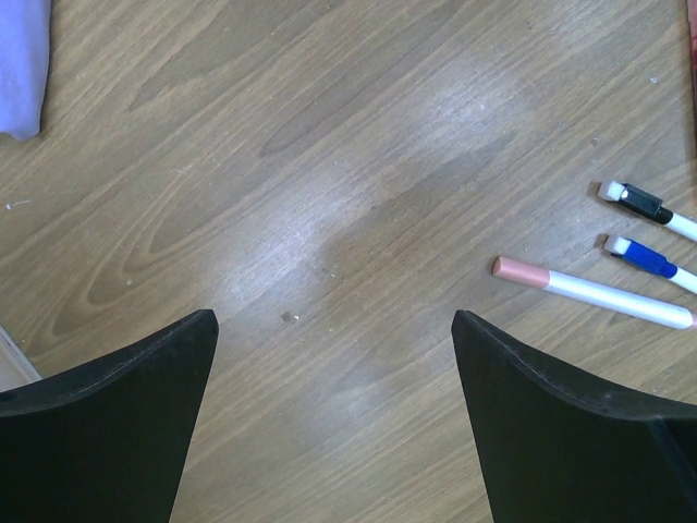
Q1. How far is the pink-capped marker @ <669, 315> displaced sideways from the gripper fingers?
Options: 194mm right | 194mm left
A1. 194mm right

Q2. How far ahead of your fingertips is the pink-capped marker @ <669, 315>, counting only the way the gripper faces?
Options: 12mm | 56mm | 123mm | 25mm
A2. 56mm

